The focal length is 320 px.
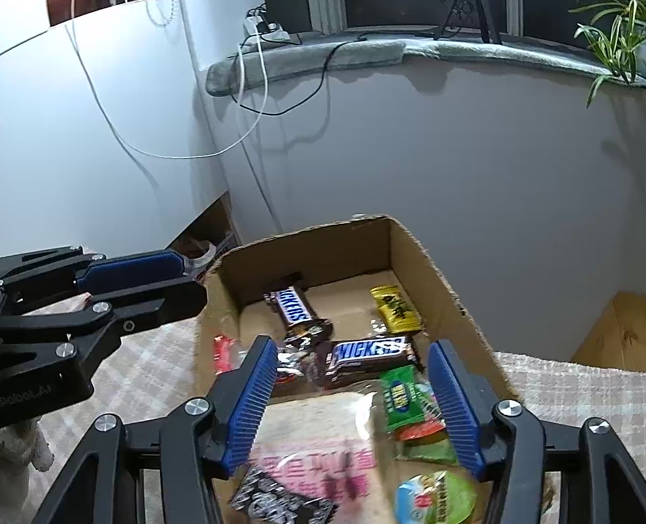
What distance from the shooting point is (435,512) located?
0.425 ft

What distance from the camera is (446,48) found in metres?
0.383

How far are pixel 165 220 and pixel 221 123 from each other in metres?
0.249

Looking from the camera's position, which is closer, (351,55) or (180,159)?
(351,55)

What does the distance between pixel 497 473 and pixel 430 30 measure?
127.3cm

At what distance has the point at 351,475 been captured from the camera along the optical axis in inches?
5.57

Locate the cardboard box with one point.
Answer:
(459, 298)

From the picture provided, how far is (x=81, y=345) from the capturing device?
0.083 metres

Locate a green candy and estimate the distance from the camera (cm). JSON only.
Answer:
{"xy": [401, 398], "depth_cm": 18.9}

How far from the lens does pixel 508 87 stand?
0.381 m

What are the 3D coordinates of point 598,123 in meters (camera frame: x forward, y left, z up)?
(0.332, -0.426, 0.221)

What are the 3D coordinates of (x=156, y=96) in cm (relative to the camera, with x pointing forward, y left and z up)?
(52.5, 33.9, 32.7)

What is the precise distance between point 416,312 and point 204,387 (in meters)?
0.176

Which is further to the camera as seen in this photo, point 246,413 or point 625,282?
point 625,282

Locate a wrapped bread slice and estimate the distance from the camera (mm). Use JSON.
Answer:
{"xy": [322, 456], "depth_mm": 153}

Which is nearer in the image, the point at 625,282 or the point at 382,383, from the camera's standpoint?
the point at 382,383

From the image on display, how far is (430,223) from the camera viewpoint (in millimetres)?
603

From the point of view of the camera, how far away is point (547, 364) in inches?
7.99

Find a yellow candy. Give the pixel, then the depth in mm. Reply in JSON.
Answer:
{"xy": [396, 308], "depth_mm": 255}

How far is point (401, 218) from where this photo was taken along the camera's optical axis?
62.5cm

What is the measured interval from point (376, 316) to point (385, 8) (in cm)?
124.6
